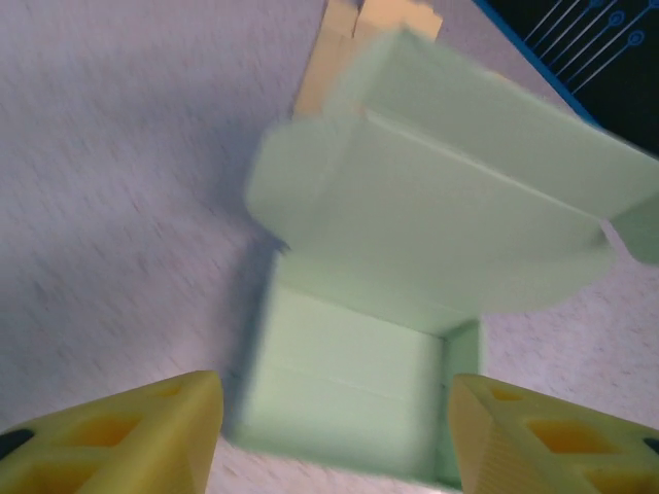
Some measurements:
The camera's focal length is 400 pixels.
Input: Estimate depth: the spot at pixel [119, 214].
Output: about 26 centimetres
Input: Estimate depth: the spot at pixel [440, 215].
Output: about 21 centimetres
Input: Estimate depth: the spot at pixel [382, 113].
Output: about 17 centimetres
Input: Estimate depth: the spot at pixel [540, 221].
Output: about 21 centimetres
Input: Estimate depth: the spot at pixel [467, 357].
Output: about 28 centimetres
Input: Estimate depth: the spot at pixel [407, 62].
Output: about 15 centimetres
